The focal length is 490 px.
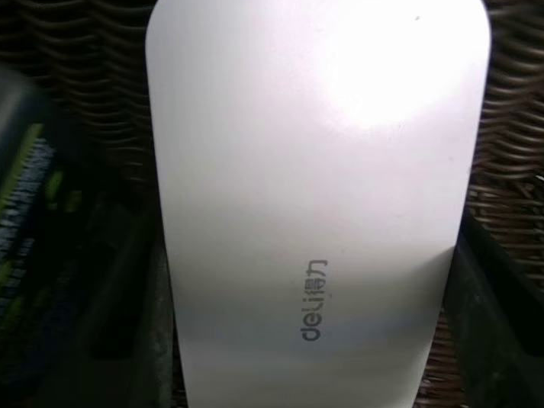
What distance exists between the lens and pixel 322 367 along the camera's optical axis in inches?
4.75

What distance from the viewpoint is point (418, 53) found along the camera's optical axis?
9.0 centimetres

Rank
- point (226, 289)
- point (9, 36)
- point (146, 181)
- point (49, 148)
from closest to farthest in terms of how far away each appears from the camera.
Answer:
point (49, 148), point (226, 289), point (9, 36), point (146, 181)

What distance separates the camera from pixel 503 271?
0.333ft

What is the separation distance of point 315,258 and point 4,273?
0.06 metres

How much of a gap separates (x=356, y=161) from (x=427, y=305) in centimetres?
4.1

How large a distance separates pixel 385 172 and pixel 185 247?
0.148ft

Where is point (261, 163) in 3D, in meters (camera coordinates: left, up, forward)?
(0.002, 0.008, 0.098)

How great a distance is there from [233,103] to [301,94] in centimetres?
1.3

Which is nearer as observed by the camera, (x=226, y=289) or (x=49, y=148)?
(x=49, y=148)

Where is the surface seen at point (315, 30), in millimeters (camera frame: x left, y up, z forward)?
(-8, 30, 88)

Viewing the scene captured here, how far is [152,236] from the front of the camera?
0.11 metres

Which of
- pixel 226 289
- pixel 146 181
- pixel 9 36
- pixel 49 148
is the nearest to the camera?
pixel 49 148

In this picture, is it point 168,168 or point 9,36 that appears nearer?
point 168,168

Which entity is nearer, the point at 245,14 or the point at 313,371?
the point at 245,14

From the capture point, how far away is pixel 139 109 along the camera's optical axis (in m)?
0.16

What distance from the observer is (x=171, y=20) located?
0.09m

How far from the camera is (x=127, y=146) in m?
0.18

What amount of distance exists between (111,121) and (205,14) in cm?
9.2

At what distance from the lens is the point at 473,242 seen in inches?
4.38

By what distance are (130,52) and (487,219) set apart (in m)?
0.14

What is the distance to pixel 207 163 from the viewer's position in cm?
9.8

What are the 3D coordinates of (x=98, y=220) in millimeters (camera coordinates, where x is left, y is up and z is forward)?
(41, -4, 115)
